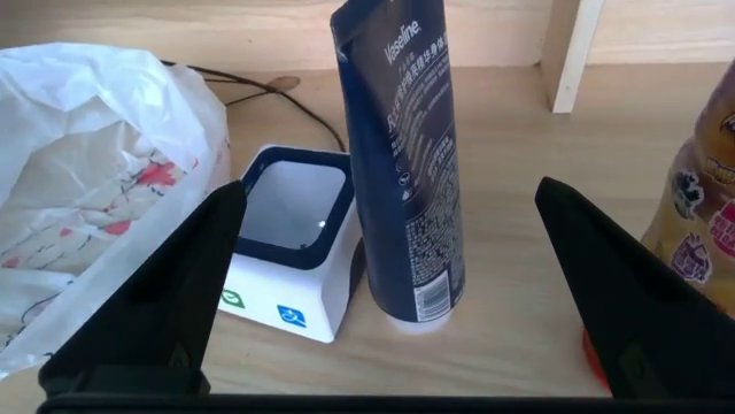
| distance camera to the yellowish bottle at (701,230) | 12.6 cm |
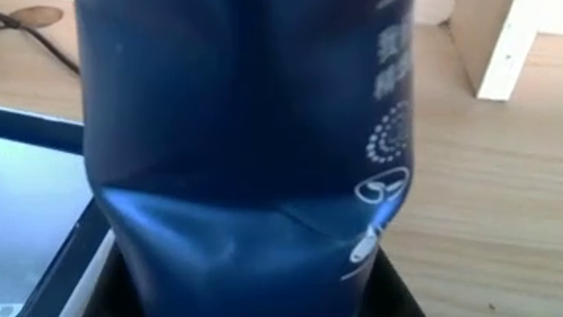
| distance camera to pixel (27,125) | 17.1 cm |
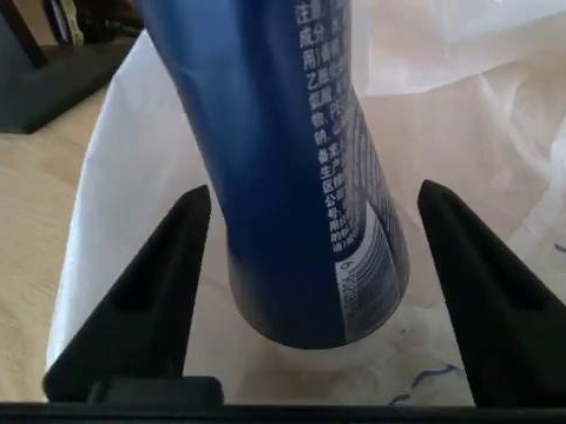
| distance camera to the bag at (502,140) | 18.7 cm |
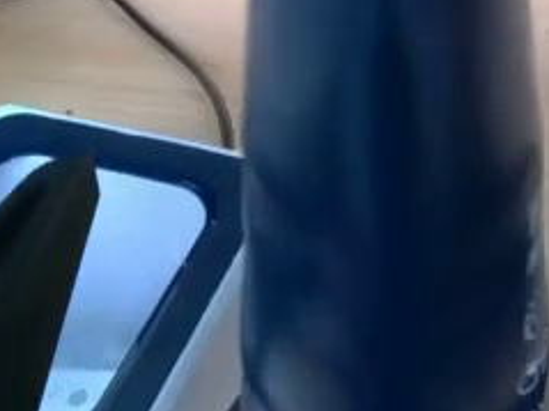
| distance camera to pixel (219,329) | 15.4 cm |
